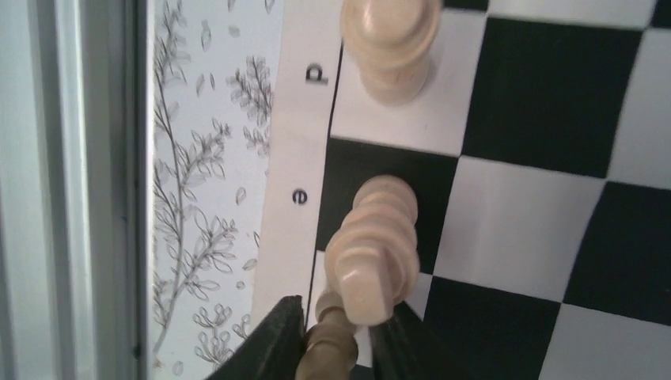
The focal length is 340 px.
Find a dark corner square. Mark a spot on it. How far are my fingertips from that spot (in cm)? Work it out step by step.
Where the fingertips would meet: pixel (343, 314), depth ≈ 9.5 cm
Dark corner square: pixel (553, 66), depth ≈ 8.6 cm
Forward = object depth - fingertip depth = 8.6 - 9.5 = -0.9 cm
Right of the fingertips ≈ 5.4 cm
Down from the fingertips ≈ -6.6 cm
Straight-line distance = √(forward² + right² + down²) = √((-0.9)² + 5.4² + (-6.6)²) = 8.6 cm
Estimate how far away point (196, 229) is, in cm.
11.8
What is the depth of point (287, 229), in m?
0.11
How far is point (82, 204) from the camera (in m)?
0.12
